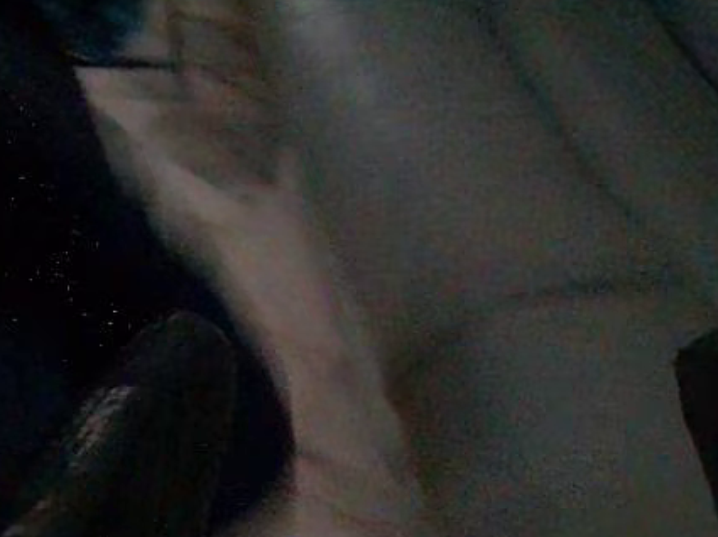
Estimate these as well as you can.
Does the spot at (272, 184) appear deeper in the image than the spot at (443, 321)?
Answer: Yes
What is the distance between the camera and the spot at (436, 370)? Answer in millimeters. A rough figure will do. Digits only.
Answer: 459
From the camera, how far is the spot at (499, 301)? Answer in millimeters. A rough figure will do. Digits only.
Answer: 456
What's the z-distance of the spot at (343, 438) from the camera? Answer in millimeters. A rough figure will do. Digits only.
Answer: 820
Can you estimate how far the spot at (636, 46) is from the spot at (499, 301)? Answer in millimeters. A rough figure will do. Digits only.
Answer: 445
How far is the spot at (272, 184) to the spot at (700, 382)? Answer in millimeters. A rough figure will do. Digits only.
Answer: 1016
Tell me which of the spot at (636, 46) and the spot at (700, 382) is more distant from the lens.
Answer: spot at (636, 46)
